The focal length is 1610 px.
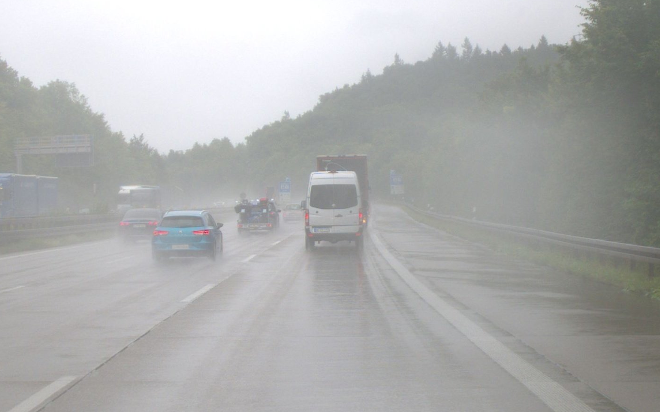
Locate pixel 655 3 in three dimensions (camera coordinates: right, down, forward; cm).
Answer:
(941, -582, 4675)

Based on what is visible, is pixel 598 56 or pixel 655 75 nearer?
pixel 655 75

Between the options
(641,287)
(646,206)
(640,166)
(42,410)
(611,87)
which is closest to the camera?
(42,410)

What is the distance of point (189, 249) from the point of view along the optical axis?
4249 cm

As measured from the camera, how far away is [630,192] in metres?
54.2

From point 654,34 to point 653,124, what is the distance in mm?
3500

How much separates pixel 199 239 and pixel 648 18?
48.6 ft

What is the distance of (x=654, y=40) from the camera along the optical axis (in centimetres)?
4769

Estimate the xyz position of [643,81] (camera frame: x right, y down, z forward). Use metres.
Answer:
(9.38, -3.69, 48.39)

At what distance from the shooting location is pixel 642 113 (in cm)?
4871

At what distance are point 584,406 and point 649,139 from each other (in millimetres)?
39520

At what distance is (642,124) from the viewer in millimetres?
50234

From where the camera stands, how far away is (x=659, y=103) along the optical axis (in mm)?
50381

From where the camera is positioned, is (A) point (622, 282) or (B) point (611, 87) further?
(B) point (611, 87)

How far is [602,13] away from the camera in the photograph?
46.6 m

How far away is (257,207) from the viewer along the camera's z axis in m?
79.8

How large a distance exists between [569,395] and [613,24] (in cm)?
3519

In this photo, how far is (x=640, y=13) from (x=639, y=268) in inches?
574

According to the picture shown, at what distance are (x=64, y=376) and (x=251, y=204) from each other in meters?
66.2

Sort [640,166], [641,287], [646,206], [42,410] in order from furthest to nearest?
[640,166] → [646,206] → [641,287] → [42,410]

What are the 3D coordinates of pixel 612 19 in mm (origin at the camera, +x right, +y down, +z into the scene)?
(8130, -5337, 46458)

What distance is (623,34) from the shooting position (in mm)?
46409
